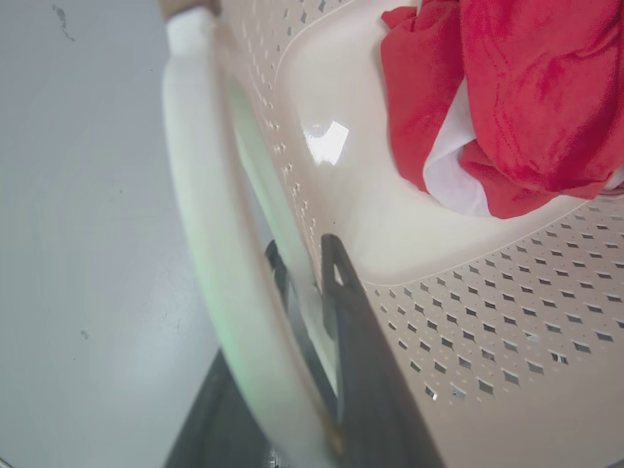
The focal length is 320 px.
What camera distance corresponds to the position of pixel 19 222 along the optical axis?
1.432 feet

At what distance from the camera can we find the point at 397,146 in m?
0.241

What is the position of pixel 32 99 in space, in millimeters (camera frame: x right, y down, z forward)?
(-364, -175, 398)

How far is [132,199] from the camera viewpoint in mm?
439

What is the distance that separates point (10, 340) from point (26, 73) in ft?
1.230

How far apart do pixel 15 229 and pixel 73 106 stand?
0.638 feet

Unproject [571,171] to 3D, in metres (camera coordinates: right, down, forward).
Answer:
(0.178, -0.043, 0.212)

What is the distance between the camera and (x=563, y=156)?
0.211 metres

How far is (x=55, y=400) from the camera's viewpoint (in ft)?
1.561

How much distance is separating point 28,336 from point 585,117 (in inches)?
26.91

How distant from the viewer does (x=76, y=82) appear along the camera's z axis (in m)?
0.400

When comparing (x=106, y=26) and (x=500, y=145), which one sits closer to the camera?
(x=500, y=145)

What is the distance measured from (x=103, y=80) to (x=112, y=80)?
12 millimetres

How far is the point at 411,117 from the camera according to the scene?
232mm

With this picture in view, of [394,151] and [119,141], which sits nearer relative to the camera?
[394,151]

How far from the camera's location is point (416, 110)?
0.750 feet

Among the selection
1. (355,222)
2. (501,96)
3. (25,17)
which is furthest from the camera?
(25,17)

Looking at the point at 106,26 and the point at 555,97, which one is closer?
the point at 555,97

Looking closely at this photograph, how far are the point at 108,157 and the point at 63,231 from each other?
12.6cm

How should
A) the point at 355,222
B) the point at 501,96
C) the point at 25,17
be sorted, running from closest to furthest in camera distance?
the point at 501,96
the point at 355,222
the point at 25,17

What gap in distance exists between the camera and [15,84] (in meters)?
0.391

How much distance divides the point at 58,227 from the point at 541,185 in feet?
1.846

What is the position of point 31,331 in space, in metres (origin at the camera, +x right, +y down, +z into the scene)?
(-0.408, 0.143, 0.456)
